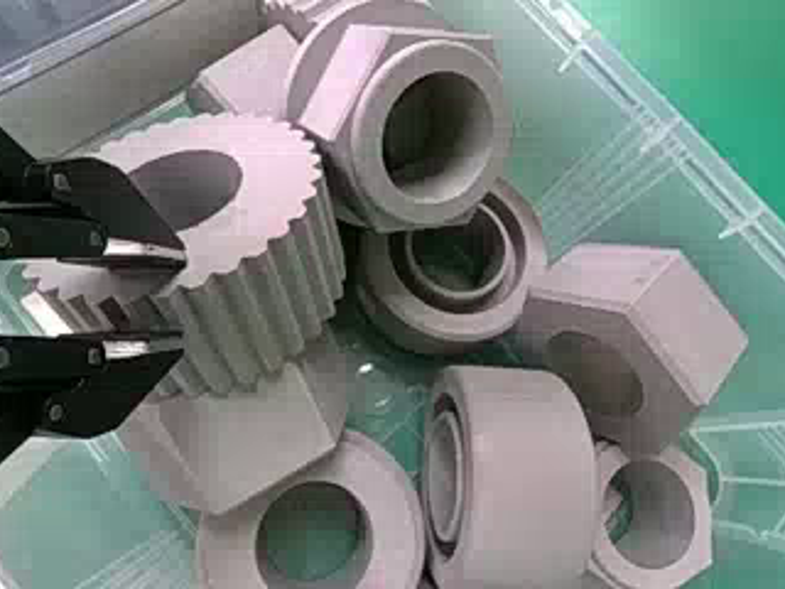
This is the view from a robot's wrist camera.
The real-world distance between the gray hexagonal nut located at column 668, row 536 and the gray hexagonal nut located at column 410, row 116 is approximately 241 millimeters.
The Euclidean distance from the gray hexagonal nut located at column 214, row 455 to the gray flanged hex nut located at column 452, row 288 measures 163 millimeters.
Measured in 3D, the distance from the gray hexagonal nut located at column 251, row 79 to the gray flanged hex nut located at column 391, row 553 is 215 millimeters.
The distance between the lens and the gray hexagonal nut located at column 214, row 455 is 198 millimeters.
